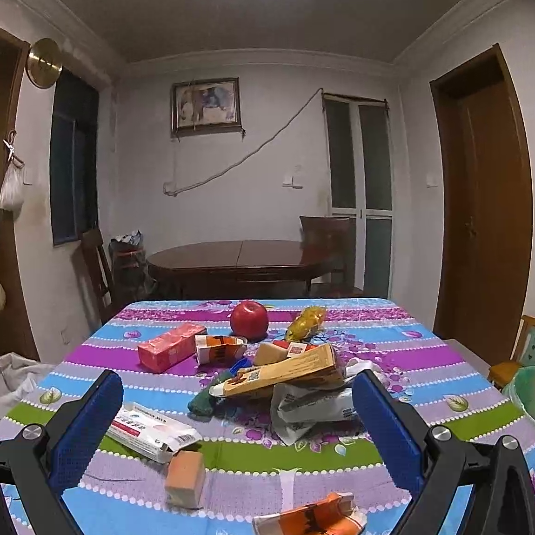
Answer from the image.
Which side of the photo is the pink box at pixel column 170, row 346 on, left or right?
Options: left | right
left
If every pixel's y is replaced by the image height minus y, which side of the yellow packet at pixel column 306, row 322 does the small tan block at pixel column 185, row 478 land on, left or right?
Options: right | left
left
